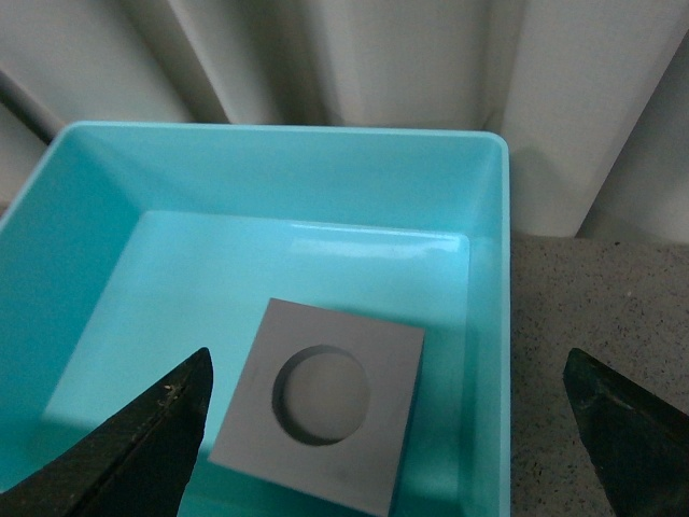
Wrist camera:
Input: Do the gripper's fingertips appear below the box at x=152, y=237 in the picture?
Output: yes
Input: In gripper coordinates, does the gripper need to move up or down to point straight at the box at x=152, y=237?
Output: down
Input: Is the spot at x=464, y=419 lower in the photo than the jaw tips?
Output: yes
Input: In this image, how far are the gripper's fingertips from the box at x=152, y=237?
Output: approximately 34 centimeters
